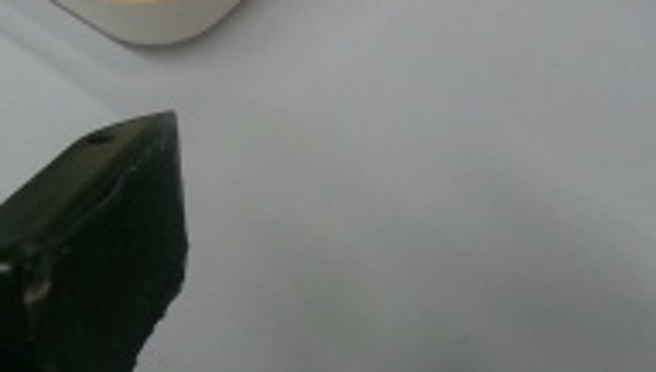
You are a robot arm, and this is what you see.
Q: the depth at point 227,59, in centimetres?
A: 21.8cm.
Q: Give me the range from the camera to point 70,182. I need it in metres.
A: 0.079m.
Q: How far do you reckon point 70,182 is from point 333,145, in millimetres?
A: 129mm.
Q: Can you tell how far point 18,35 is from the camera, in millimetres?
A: 223mm.
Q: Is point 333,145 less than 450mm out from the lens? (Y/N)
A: Y.
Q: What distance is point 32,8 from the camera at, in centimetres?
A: 22.8cm.
